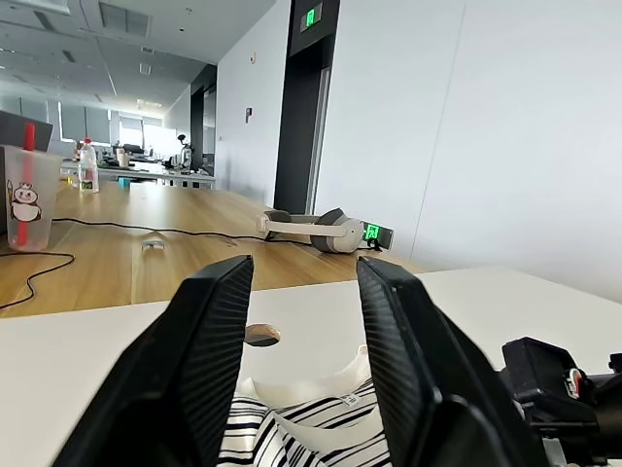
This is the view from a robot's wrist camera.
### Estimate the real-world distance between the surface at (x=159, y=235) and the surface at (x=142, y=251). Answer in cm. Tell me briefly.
Estimated: 13.1cm.

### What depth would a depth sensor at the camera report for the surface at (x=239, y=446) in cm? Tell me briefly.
20.6cm.

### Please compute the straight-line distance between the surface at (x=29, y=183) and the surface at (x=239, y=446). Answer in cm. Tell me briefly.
Best guess: 55.6cm.

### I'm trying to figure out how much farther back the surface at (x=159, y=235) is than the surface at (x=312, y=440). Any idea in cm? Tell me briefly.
49.2cm, approximately.

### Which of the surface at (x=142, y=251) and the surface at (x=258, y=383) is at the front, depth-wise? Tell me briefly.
The surface at (x=258, y=383).

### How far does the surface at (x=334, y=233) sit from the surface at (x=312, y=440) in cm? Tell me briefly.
Close to 52.9cm.

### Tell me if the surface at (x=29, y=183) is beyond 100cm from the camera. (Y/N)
N

